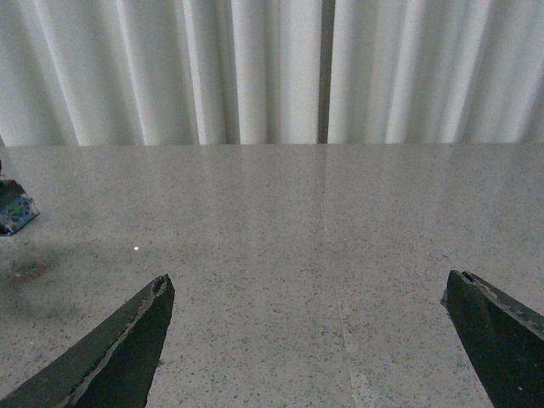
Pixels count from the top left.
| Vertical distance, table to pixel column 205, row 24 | 21.3 cm. |
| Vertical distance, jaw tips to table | 16.0 cm. |
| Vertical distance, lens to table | 23.0 cm. |
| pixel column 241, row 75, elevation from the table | 12.8 cm. |
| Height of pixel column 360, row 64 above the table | 14.2 cm. |
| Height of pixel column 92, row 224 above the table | 0.0 cm. |
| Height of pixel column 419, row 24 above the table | 20.8 cm. |
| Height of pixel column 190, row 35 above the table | 19.8 cm. |
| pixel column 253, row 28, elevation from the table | 20.5 cm. |
